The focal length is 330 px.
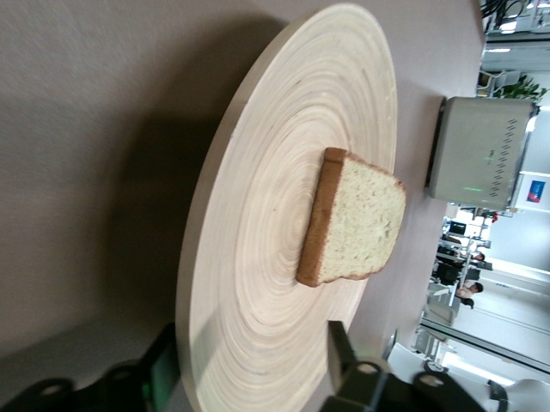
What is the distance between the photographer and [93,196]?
0.137 m

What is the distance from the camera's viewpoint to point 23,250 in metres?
0.120

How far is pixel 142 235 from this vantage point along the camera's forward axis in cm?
16.0

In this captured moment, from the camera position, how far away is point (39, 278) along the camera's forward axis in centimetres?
12.6

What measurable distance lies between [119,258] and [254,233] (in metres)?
0.079

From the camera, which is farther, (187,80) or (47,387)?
(187,80)

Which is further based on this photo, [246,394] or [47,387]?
[246,394]

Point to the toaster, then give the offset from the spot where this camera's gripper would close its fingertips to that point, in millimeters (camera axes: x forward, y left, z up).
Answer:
(478, 154), offset (564, -452, 183)

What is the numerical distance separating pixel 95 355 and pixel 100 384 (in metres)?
0.055

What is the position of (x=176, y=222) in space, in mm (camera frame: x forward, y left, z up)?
(175, 53, -7)

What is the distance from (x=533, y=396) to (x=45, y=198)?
102.5 centimetres

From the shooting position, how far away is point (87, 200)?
5.31 inches

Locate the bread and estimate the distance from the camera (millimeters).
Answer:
(357, 219), 307 millimeters

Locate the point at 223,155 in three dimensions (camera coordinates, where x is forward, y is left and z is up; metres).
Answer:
(0.124, 0.020, 0.020)

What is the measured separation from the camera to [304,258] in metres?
0.271

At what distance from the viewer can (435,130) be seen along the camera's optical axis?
76.5 centimetres

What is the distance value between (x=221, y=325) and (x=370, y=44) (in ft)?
0.680

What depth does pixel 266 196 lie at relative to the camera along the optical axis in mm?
208
